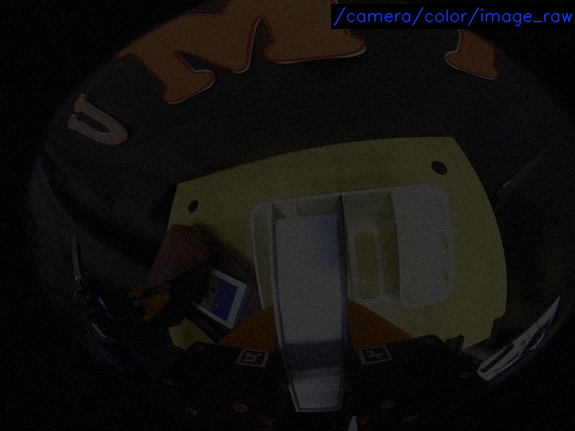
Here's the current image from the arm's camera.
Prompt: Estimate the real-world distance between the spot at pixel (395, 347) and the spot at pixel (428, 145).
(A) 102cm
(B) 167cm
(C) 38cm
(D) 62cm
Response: (D)

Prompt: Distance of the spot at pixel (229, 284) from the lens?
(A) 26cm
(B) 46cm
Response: (B)

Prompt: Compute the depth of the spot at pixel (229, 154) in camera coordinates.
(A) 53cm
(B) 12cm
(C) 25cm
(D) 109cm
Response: (A)

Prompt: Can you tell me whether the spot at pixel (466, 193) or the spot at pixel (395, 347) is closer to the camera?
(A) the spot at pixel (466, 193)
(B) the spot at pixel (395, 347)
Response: (B)

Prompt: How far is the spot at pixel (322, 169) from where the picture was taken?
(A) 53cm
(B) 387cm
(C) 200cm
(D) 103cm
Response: (A)

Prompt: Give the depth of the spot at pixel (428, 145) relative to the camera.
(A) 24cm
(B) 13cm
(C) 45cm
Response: (C)

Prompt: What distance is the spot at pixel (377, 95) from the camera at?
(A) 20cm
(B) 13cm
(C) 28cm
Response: (C)

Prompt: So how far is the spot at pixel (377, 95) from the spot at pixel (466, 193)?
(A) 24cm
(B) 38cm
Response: (B)

